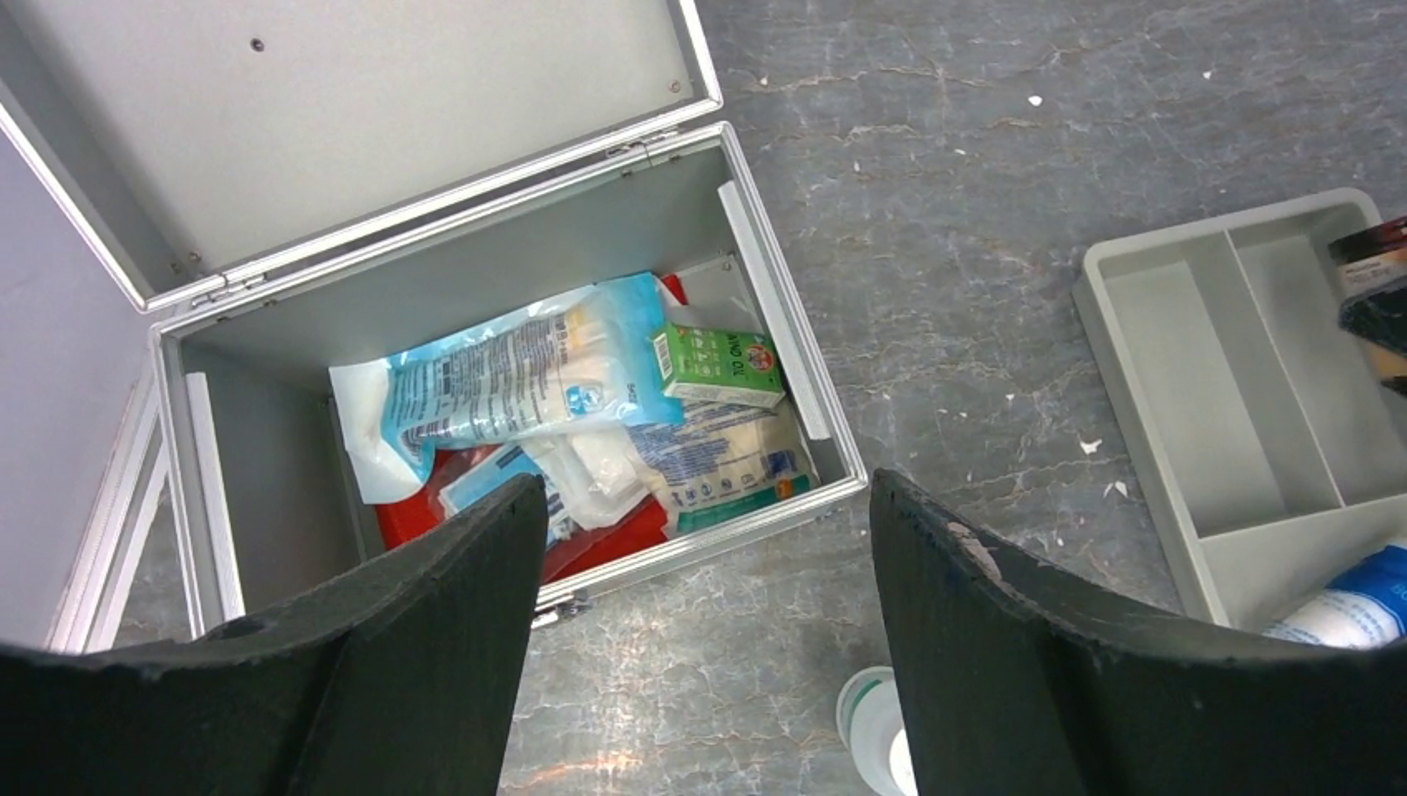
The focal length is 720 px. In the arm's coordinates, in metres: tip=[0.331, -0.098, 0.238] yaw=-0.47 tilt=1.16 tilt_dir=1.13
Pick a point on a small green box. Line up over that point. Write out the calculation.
Small green box: at (720, 368)
Where the gripper would land: (729, 535)
Offset right in the image ≈ -0.006 m
Offset up in the image ≈ 0.083 m
Image right, in the arm's axes = (cos(yaw), sin(yaw)) = (cos(-0.47), sin(-0.47)) = (0.892, -0.453)
Image up, in the arm's axes = (-sin(yaw), cos(yaw)) = (0.453, 0.892)
Move = offset right * image right + offset up * image up = -0.006 * (0.892, -0.453) + 0.083 * (0.453, 0.892) = (0.032, 0.077) m
Goal = tip + move = (0.331, -0.098) + (0.032, 0.077) = (0.363, -0.021) m
Distance to move = sqrt(0.032^2 + 0.077^2) = 0.083 m
Already lined up (within 0.02 m)? 0.083 >= 0.02, so no
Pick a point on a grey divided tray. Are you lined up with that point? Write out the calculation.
Grey divided tray: at (1258, 415)
Where the gripper would land: (729, 535)
Offset right in the image ≈ 0.262 m
Offset up in the image ≈ 0.066 m
Image right, in the arm's axes = (cos(yaw), sin(yaw)) = (cos(-0.47), sin(-0.47)) = (0.892, -0.453)
Image up, in the arm's axes = (-sin(yaw), cos(yaw)) = (0.453, 0.892)
Move = offset right * image right + offset up * image up = 0.262 * (0.892, -0.453) + 0.066 * (0.453, 0.892) = (0.264, -0.060) m
Goal = tip + move = (0.331, -0.098) + (0.264, -0.060) = (0.595, -0.158) m
Distance to move = sqrt(0.264^2 + (-0.060)^2) = 0.271 m
Lined up (within 0.02 m)? 0.271 >= 0.02, so no
